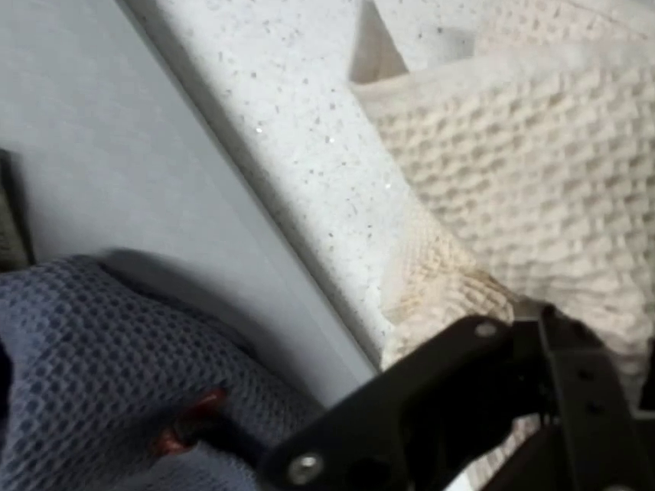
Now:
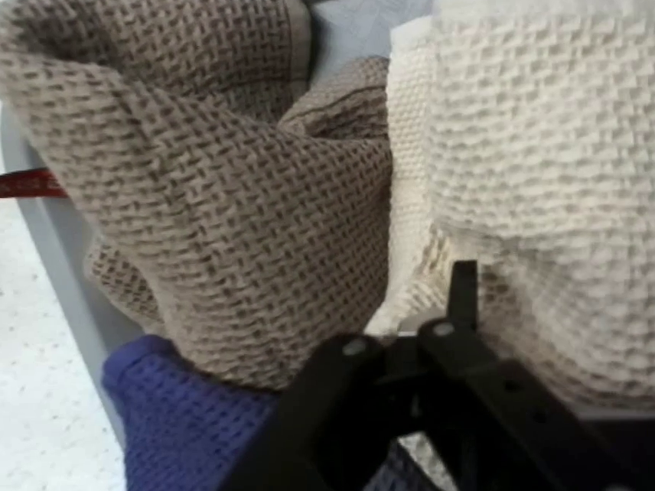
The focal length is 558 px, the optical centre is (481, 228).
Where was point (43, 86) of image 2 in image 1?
out of view
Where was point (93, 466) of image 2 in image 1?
out of view
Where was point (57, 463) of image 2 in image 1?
out of view
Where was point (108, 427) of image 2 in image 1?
out of view
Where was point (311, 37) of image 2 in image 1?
out of view
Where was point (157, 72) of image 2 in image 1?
out of view
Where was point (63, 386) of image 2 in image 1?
out of view
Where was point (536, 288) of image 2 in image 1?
out of view
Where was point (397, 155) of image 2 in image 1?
out of view
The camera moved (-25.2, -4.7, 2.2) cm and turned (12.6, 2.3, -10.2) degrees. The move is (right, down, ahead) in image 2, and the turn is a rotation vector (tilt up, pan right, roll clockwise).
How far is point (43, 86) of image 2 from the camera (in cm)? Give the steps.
In image 1: out of view, so can't triangulate
Depth ≈ 14.1 cm
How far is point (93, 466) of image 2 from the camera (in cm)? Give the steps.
In image 1: out of view, so can't triangulate
Depth ≈ 27.5 cm
